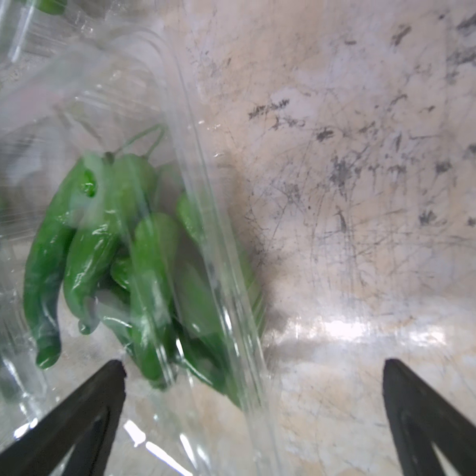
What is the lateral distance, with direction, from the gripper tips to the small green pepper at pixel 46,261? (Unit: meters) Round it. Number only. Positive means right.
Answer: -0.10
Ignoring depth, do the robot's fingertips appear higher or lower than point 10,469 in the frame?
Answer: higher
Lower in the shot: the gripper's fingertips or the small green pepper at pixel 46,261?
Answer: the gripper's fingertips
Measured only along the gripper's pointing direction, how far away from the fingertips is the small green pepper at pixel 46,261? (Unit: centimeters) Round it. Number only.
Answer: 4
